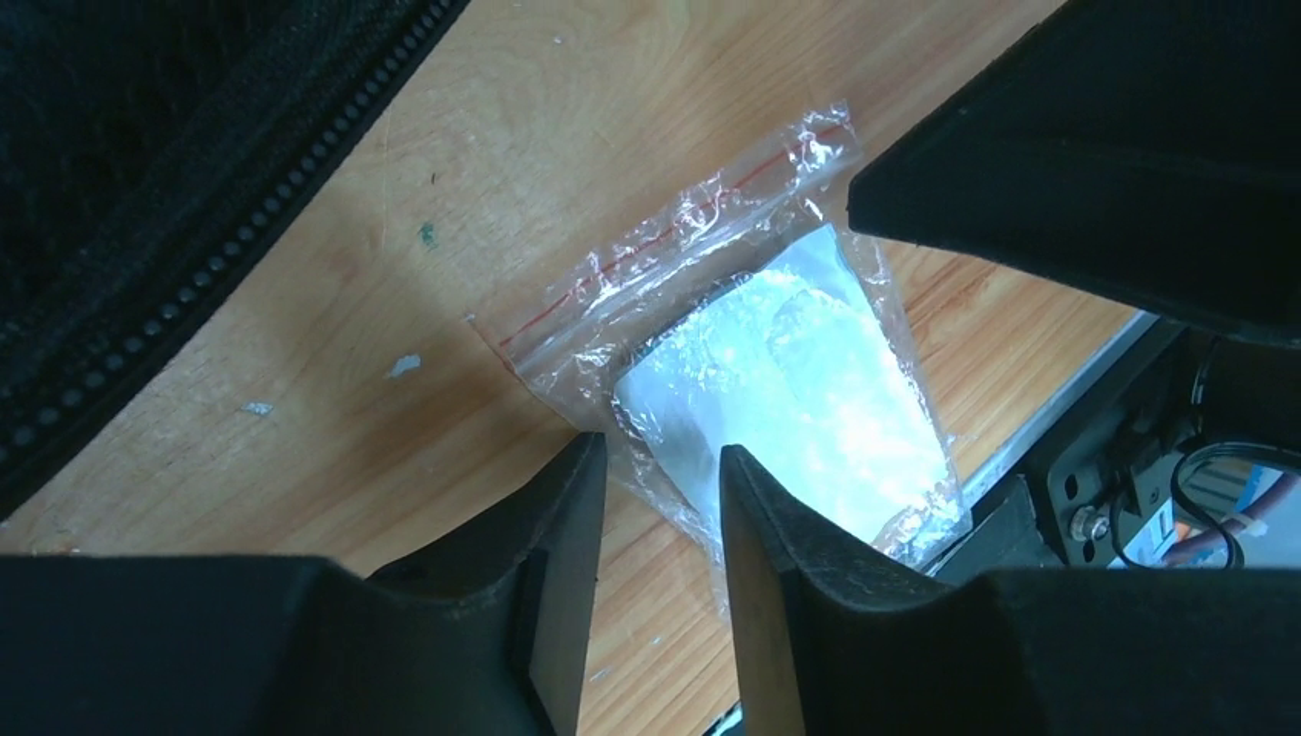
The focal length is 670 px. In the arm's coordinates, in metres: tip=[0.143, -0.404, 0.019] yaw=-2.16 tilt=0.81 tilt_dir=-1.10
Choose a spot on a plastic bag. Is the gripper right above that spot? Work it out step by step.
Plastic bag: pixel (720, 336)
Going straight down, the gripper lands at: (647, 449)
Offset right in the image ≈ 0.017 m
Offset up in the image ≈ 0.026 m
Image right, in the arm's axes = (cos(yaw), sin(yaw)) = (cos(-2.16), sin(-2.16)) = (-0.556, -0.831)
Image up, in the arm's axes = (-sin(yaw), cos(yaw)) = (0.831, -0.556)
Move = offset right × image right + offset up × image up = 0.017 × (-0.556, -0.831) + 0.026 × (0.831, -0.556) = (0.012, -0.029) m
New position = tip + move = (0.143, -0.404) + (0.012, -0.029) = (0.155, -0.433) m
Distance to move = √(0.012² + (-0.029)²) = 0.031 m
Lined up (within 0.02 m)? 0.031 ≥ 0.02, so no
